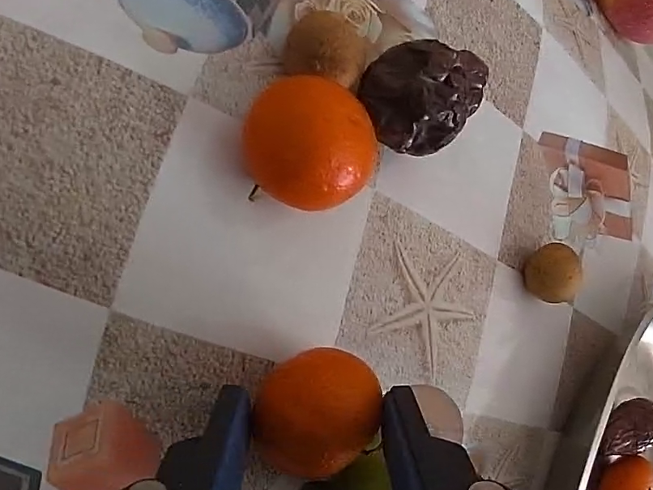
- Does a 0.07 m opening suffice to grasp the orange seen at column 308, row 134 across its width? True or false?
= True.
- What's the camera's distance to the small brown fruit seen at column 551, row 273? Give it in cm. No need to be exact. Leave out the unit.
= 18
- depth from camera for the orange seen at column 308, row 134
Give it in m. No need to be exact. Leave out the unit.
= 0.11
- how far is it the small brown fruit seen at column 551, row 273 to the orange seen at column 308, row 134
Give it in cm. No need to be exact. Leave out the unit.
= 12
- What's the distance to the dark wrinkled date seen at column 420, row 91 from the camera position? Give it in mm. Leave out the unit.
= 129
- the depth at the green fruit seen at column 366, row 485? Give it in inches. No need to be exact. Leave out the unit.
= 5
